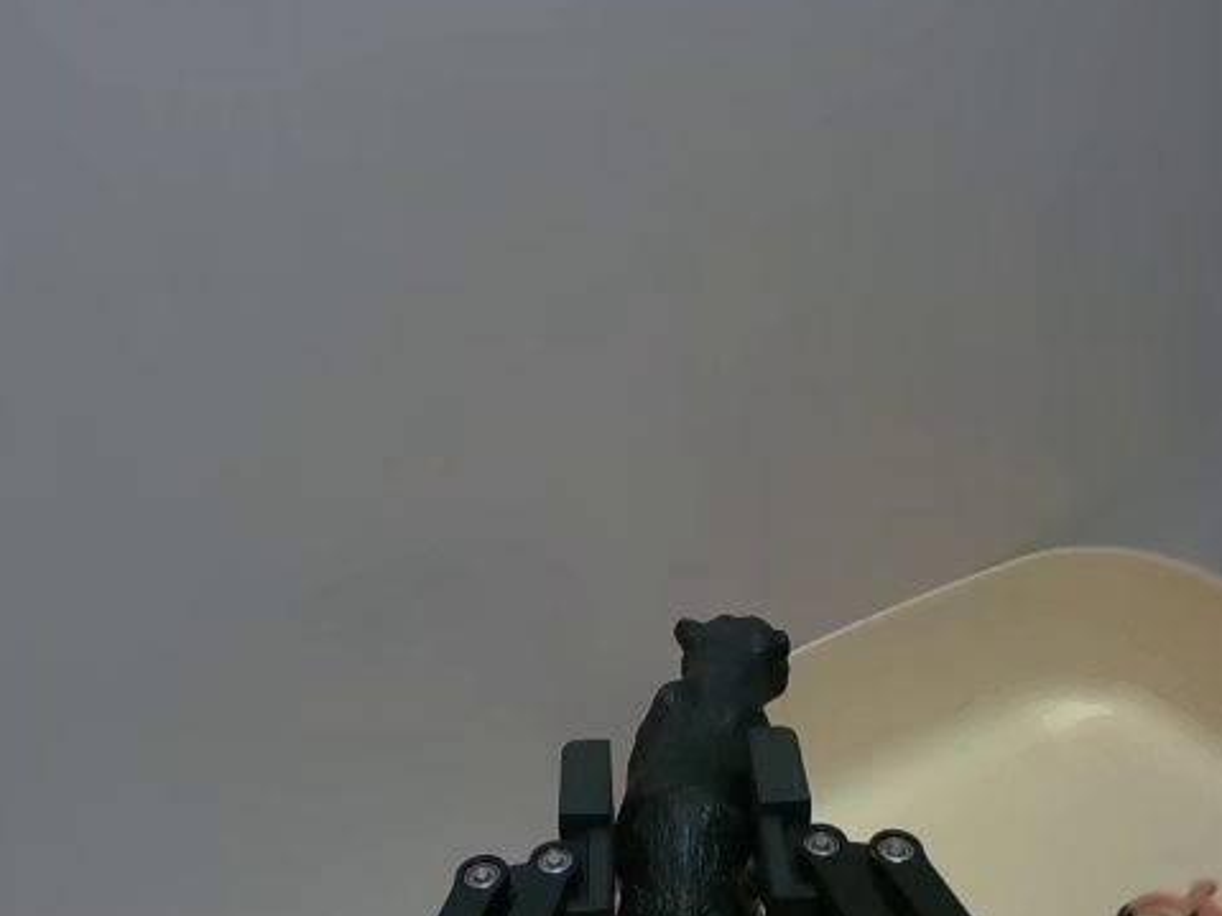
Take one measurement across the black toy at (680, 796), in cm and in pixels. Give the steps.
Real span ≈ 2.1 cm
Edges: (625, 792), (752, 803)
Apparent span = √((752 - 625)² + (803 - 792)²) = 127 px
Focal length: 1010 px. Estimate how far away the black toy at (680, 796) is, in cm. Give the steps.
Distance from the camera = focal length · real span / apparent span = 1010 · 2.1 / 127 = 16.7 cm
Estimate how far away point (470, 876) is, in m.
0.152
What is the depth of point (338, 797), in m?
0.321
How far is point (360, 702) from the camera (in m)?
0.311
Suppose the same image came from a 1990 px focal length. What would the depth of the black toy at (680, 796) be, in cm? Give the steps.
Distance from the camera = focal length · real span / apparent span = 1990 · 2.1 / 127 = 32.9 cm
